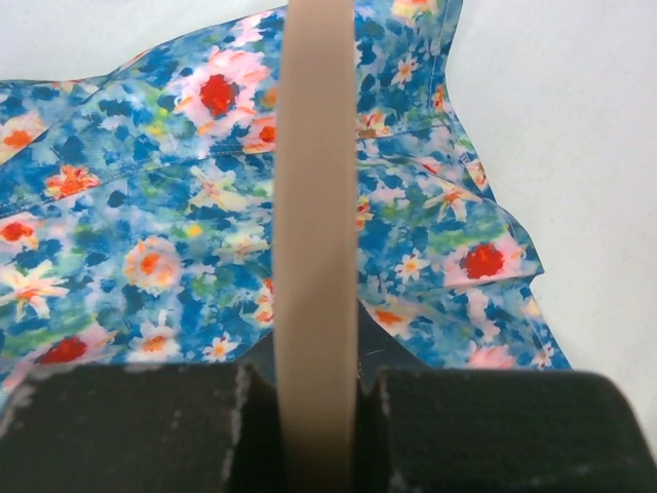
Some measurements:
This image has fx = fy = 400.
- the point at (423, 141) depth from viewpoint: 29.7 cm.
- the point at (218, 216) depth: 25.4 cm.
- far object the point at (523, 99) vs the point at (240, 191): The point at (523, 99).
- the point at (218, 216) to the point at (240, 191) dist: 2.2 cm.
- the point at (370, 106) z distance from camera: 29.2 cm.
- spatial distance the point at (370, 106) to the point at (616, 283): 22.1 cm.
- depth to the point at (635, 209): 30.2 cm.
- est. distance the point at (635, 209) to the point at (523, 99): 12.0 cm.
